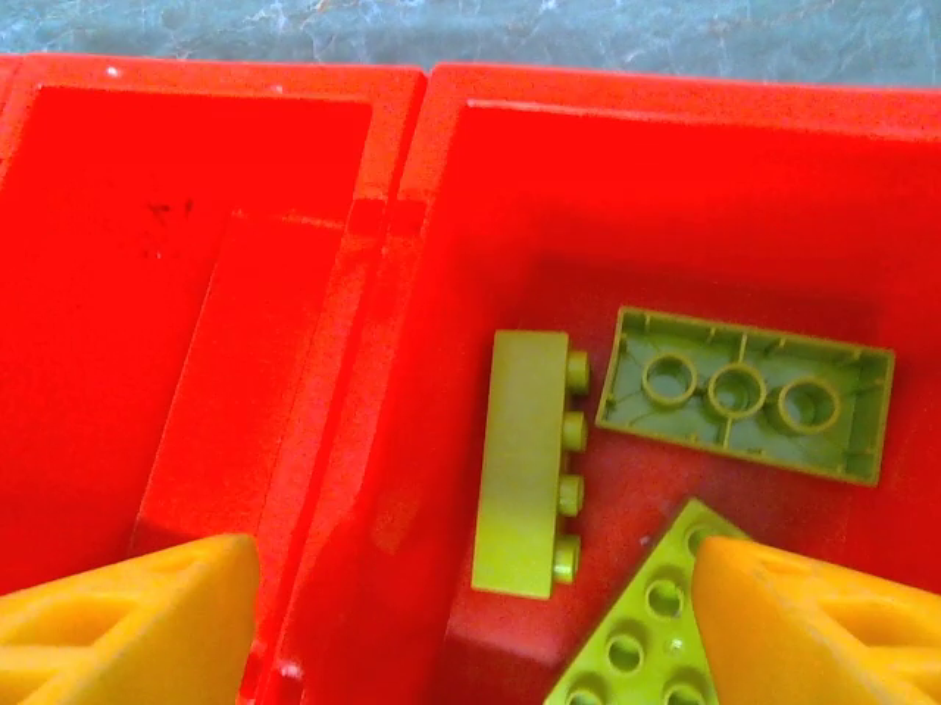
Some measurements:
**With respect to the upturned brick at column 750, row 394, does a leftward slide of the gripper in the camera image move it away from it or toward it?**
away from it

**Someone named the side of the upturned brick at column 750, row 394 that the long brick at column 525, row 461 is on and got it right. Which side did they name, left or right?**
left

